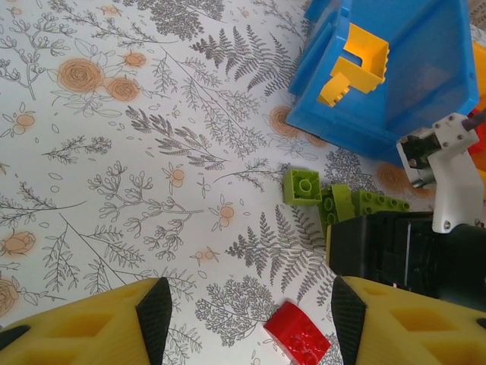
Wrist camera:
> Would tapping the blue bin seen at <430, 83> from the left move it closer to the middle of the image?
no
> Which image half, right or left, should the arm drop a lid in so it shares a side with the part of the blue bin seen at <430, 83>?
right
